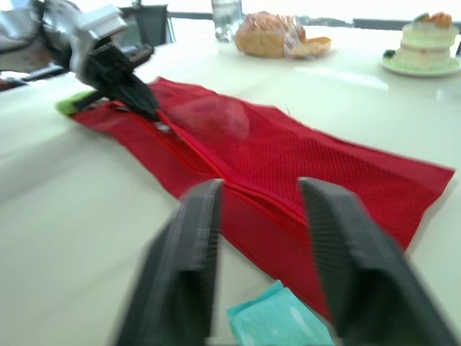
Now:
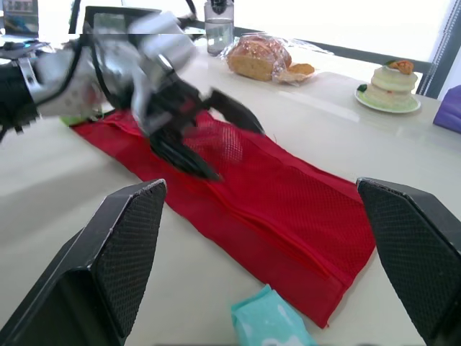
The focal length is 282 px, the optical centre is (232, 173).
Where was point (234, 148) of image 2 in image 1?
[240, 122]
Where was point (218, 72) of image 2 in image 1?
[227, 55]
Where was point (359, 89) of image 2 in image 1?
[385, 55]
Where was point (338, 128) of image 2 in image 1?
[364, 97]
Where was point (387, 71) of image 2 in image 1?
[419, 27]
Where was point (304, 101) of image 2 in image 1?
[321, 74]
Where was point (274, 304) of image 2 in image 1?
[287, 306]
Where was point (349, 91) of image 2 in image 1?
[374, 59]
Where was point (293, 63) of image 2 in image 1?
[308, 38]
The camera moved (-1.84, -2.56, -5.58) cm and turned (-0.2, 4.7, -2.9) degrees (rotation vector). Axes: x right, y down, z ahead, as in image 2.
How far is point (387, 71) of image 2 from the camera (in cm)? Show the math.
Same point in image 1: (419, 27)
Lens distortion: small
Corrected for the turn = (419, 27) rotated by (0.2, -4.7, 2.9) degrees = (394, 42)
Shift in y = 42 - 71 = -29 px
Pixels from centre = 42 - 173 = -131 px
Depth = (focal length * move down - pixels from centre * move ahead) / shift = (282 * (-2.56) - (-131) * (-5.58)) / (-29) = (-721.92 - 730.98) / (-29) = -1452.9 / (-29) = 50.1 cm
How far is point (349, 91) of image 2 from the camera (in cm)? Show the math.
Same point in image 1: (374, 59)
Lens distortion: small
Corrected for the turn = (374, 59) rotated by (0.2, -4.7, 2.9) degrees = (352, 69)
Shift in y = 69 - 91 = -22 px
Pixels from centre = 69 - 173 = -104 px
Depth = (focal length * move down - pixels from centre * move ahead) / shift = (282 * (-2.56) - (-104) * (-5.58)) / (-22) = (-721.92 - 580.32) / (-22) = -1302.24 / (-22) = 59.2 cm
